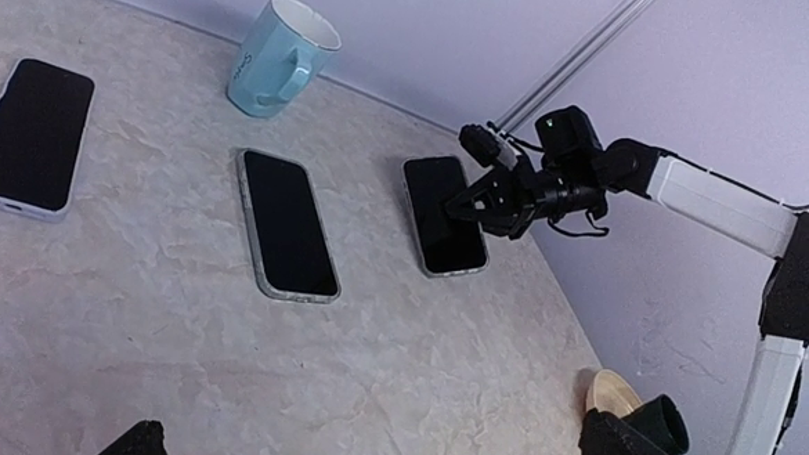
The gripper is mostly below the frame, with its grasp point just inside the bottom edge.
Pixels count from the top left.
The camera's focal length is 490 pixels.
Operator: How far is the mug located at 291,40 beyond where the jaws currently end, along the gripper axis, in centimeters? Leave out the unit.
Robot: 38.3
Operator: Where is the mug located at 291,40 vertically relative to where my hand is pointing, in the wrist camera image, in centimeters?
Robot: up: 3.8
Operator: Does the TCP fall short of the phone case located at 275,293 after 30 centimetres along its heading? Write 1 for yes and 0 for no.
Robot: 0
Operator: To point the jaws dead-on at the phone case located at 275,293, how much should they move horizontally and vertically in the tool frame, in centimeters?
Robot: left: 6.9 / down: 12.8
